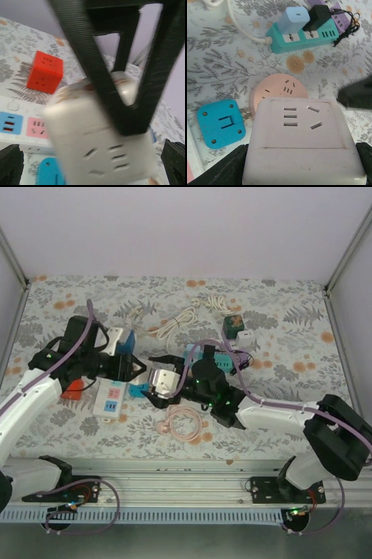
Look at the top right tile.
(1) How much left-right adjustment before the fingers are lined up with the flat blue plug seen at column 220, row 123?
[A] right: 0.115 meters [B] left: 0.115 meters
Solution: B
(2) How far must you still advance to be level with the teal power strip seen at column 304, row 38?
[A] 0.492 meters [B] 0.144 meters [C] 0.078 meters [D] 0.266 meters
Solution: D
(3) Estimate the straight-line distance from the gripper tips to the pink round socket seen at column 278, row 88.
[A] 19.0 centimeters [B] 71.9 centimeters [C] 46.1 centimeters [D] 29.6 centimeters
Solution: A
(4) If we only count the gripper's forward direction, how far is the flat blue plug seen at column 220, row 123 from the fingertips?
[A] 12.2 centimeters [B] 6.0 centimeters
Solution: A
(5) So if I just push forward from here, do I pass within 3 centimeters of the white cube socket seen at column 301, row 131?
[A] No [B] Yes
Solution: B
